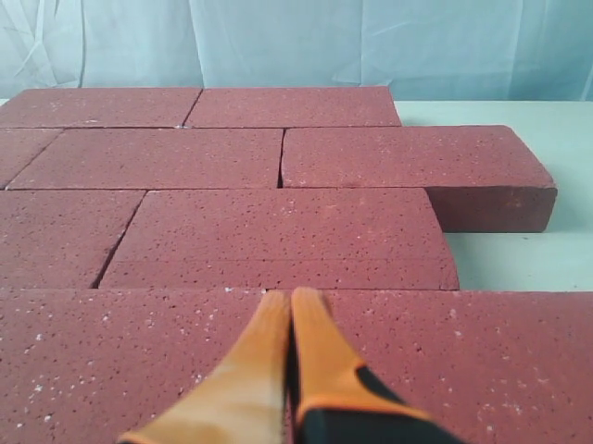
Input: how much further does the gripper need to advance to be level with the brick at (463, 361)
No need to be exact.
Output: about 0.10 m
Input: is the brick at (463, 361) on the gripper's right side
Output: yes
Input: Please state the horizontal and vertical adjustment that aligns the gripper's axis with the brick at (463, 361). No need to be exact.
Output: right 0.09 m and down 0.10 m
